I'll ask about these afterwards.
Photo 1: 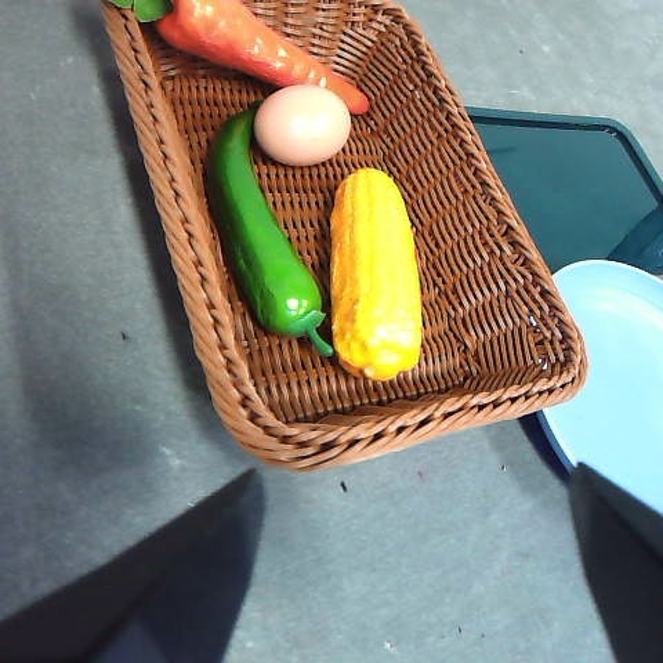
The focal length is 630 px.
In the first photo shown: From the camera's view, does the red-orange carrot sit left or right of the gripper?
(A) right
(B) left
(B) left
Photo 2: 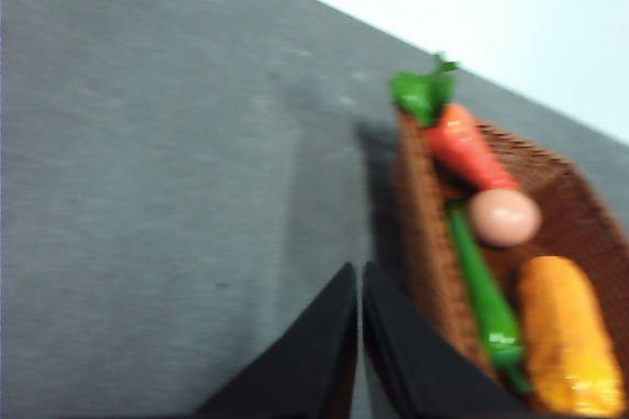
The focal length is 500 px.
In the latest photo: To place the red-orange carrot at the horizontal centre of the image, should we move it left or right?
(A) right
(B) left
(B) left
